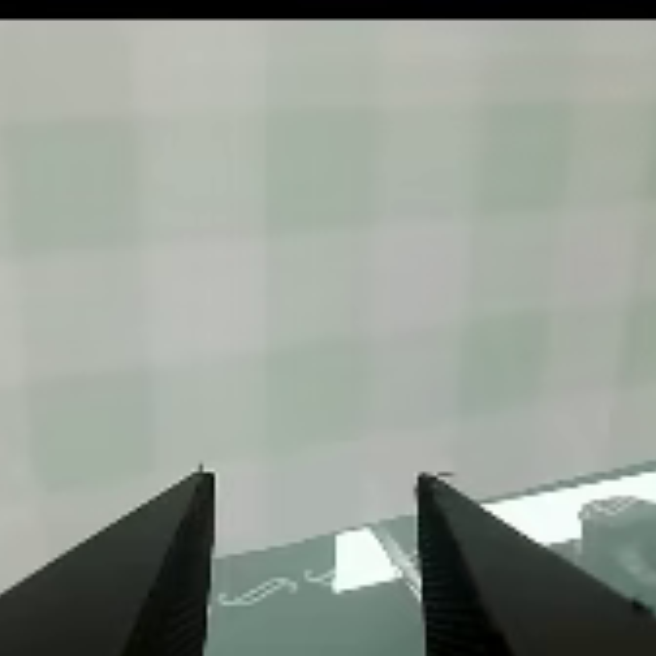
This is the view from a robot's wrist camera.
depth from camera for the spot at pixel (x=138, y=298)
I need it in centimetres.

29.7cm.

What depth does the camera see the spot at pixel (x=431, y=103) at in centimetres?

Its depth is about 31.8cm.

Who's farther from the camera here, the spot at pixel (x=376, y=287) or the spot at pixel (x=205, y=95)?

The spot at pixel (x=376, y=287) is farther.

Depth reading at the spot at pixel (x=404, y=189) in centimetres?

Roughly 32.4cm from the viewpoint.

